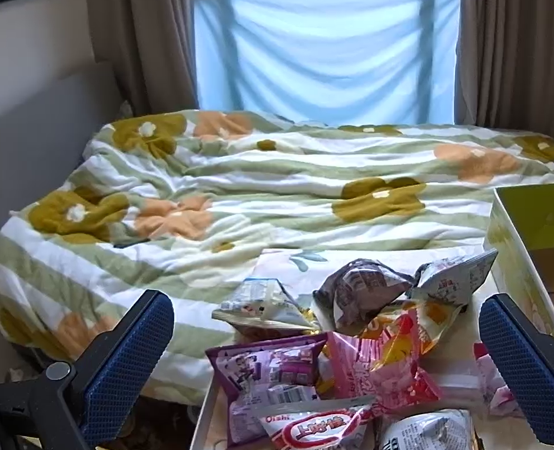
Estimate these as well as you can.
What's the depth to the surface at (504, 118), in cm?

approx. 140.5 cm

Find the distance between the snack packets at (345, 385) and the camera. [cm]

approx. 40.1 cm

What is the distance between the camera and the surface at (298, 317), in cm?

approx. 46.2 cm

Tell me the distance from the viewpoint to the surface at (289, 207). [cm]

approx. 113.8 cm

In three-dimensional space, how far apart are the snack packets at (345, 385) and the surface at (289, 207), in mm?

approx. 779 mm

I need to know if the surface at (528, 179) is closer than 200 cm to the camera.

yep

